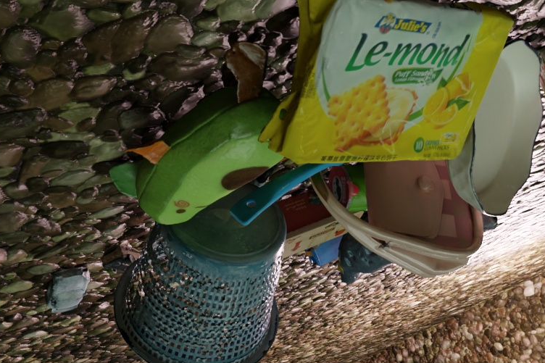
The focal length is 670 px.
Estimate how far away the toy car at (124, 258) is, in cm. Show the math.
Edge pixels: (111, 275), (140, 250)
Real span ≈ 5.6 cm
Apparent span = √((140 - 111)² + (275 - 250)²) = 38 px
Depth = focal length · real span / apparent span = 670 · 5.6 / 38 = 98.7 cm
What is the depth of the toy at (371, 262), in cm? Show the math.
Edge pixels: (340, 277), (497, 218)
Real span ≈ 27.0 cm
Apparent span = √((497 - 340)² + (277 - 218)²) = 168 px
Depth = focal length · real span / apparent span = 670 · 27.0 / 168 = 107.7 cm
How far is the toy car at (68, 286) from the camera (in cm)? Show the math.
Edge pixels: (67, 269), (67, 311)
Real span ≈ 6.3 cm
Apparent span = 311 - 269 = 42 px
Depth = focal length · real span / apparent span = 670 · 6.3 / 42 = 100.5 cm
